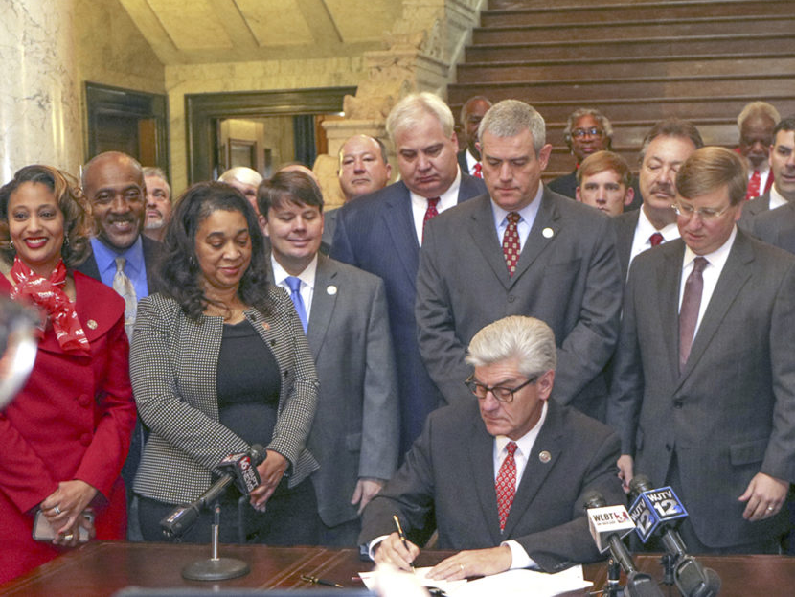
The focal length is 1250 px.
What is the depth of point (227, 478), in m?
3.168
